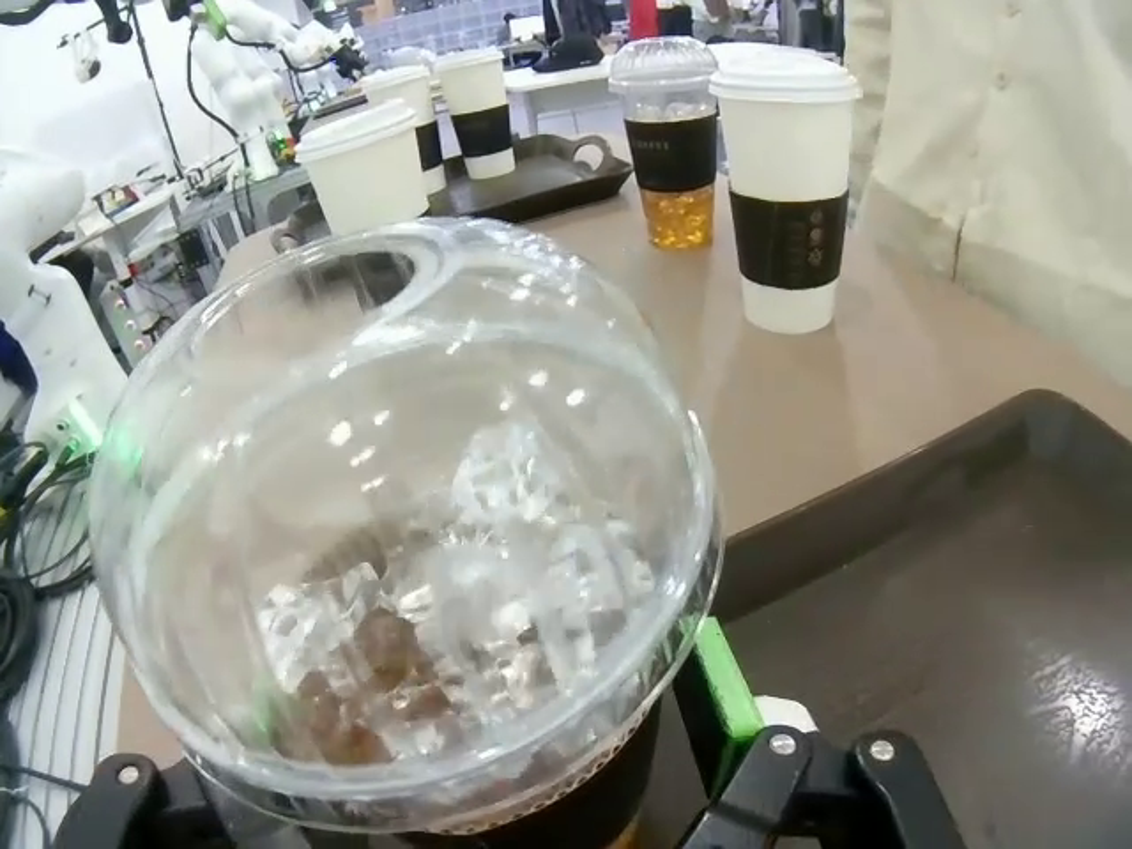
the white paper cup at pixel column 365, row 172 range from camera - 38 centimeters
